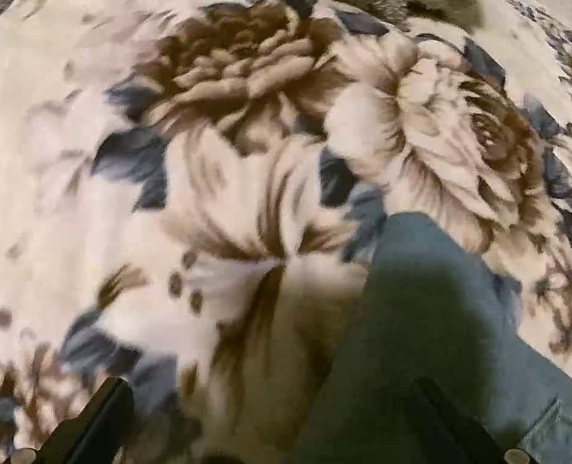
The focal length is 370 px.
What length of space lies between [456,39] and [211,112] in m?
0.226

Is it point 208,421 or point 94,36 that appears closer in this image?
point 208,421

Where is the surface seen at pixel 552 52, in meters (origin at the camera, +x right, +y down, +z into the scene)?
(0.287, -0.203, 0.290)

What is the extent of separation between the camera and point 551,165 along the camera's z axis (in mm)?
227

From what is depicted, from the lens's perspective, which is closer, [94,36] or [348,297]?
[348,297]

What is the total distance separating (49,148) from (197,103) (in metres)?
0.099

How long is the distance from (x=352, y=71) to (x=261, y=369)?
196 mm

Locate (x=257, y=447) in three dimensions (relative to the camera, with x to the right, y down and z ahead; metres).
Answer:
(-0.012, 0.096, 0.145)

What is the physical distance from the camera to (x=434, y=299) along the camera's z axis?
0.151m

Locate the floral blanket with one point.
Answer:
(34, 192)

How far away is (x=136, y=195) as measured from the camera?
0.188 m

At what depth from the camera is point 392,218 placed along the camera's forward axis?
19.3 centimetres

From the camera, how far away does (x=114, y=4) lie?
0.256m

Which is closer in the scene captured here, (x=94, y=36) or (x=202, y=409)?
(x=202, y=409)

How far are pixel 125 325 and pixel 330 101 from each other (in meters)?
0.174

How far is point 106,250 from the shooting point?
175mm

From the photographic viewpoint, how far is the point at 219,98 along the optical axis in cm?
21.7

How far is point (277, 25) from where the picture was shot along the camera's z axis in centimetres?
24.9
